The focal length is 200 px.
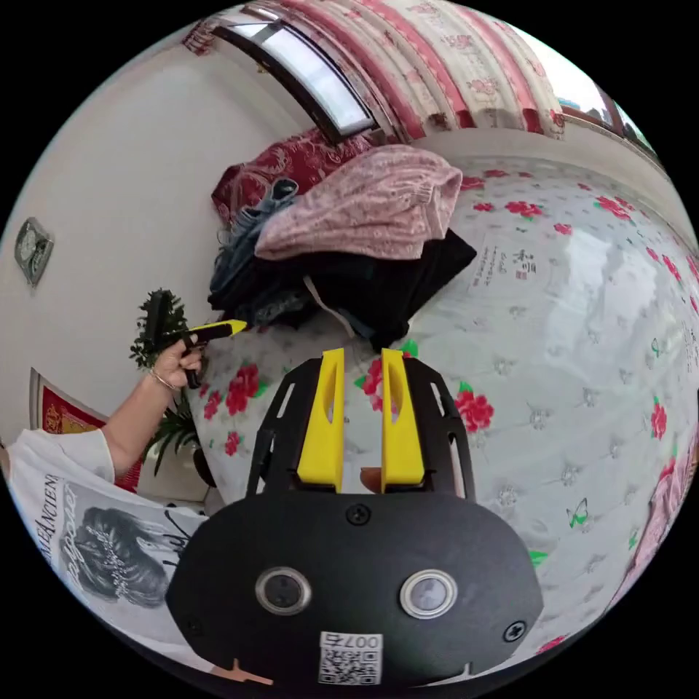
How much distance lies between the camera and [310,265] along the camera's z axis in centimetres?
36.4

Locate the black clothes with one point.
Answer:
[393,284]

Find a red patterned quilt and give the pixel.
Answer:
(292, 164)

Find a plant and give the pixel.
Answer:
[172, 318]

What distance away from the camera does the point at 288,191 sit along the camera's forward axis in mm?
406

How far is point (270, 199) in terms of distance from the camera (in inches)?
15.05

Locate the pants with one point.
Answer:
[363,204]
